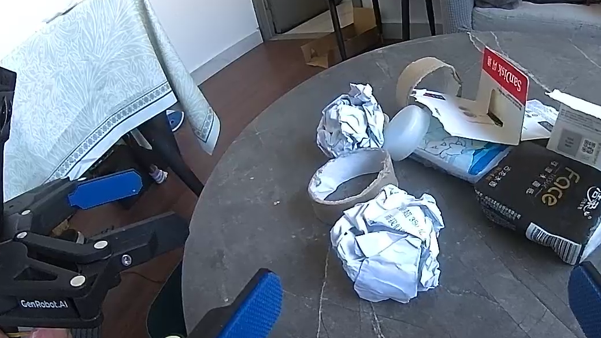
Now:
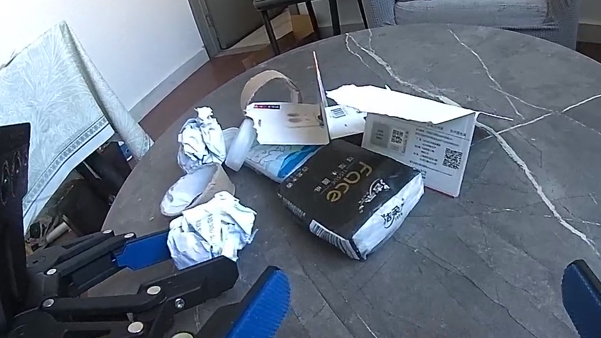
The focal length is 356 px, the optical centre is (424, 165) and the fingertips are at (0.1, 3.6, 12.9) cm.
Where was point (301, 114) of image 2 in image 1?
[471, 109]
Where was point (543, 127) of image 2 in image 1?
out of view
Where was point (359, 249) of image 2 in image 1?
[582, 255]
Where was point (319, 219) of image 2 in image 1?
[538, 222]
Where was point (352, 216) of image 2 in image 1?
[577, 222]
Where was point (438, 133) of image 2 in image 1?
out of view
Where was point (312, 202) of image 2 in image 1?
[527, 204]
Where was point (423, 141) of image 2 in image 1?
out of view
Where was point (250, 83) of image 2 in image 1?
[412, 68]
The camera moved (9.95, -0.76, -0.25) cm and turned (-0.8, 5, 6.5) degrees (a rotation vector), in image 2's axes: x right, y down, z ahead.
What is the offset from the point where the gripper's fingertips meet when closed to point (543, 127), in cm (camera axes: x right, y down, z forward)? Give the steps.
Match in image 1: out of view, so can't triangulate
Depth by eye ≈ 24.0 cm
Right of the camera ≈ 8.4 cm
Down from the camera ≈ -2.6 cm
From the fingertips = (right, down, depth) - fingertips = (8.4, -2.6, 24.0) - (0.1, 3.6, 12.9) = (8.3, -6.2, 11.1) cm
Between the fingers? no
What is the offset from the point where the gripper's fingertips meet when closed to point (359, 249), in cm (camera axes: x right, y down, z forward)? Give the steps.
Match in image 1: (582, 255)
Lens distortion: too large to triangulate
Depth by eye ≈ 16.7 cm
Right of the camera ≈ -3.1 cm
Down from the camera ≈ 4.1 cm
From the fingertips = (right, down, depth) - fingertips = (-3.1, 4.1, 16.7) - (0.1, 3.6, 12.9) = (-3.2, 0.5, 3.8) cm
Between the fingers? no
